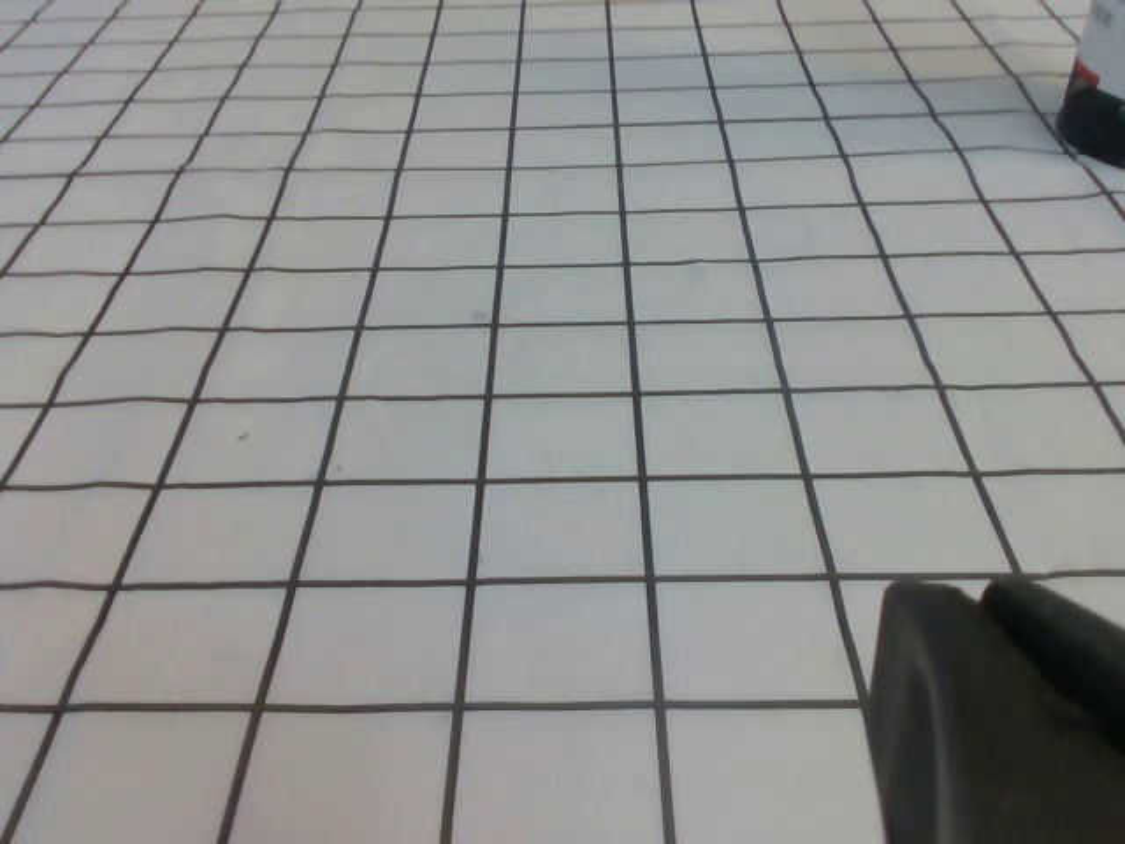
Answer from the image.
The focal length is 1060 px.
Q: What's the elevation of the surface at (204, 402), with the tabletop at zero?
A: 0.000 metres
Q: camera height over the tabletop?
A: 0.226 metres
